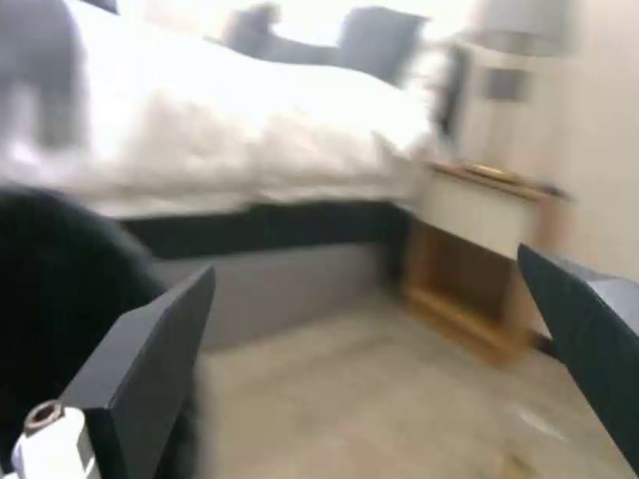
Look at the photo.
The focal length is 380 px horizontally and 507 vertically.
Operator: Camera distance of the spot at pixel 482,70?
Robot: Around 1.517 metres.
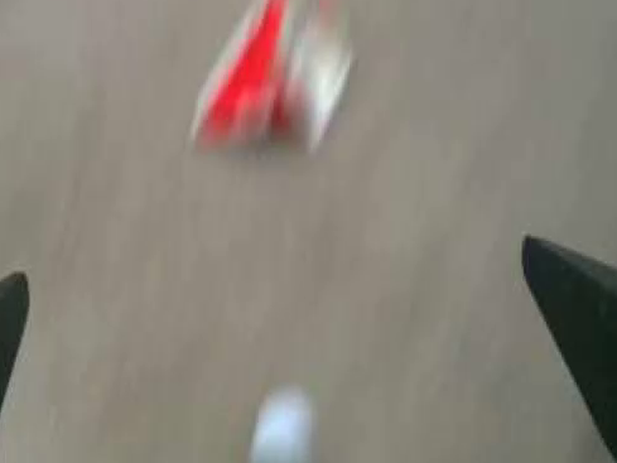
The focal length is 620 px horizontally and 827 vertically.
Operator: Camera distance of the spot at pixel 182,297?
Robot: Around 0.380 metres.
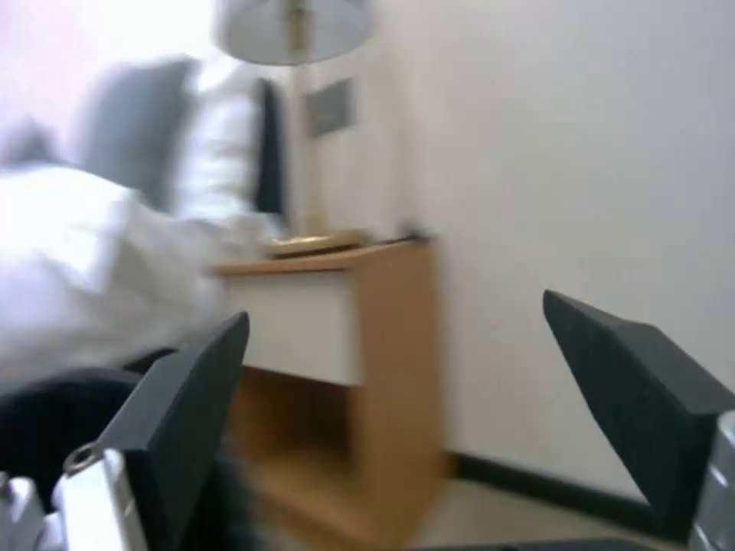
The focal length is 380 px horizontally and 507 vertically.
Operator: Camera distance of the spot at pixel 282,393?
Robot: Around 0.977 metres.
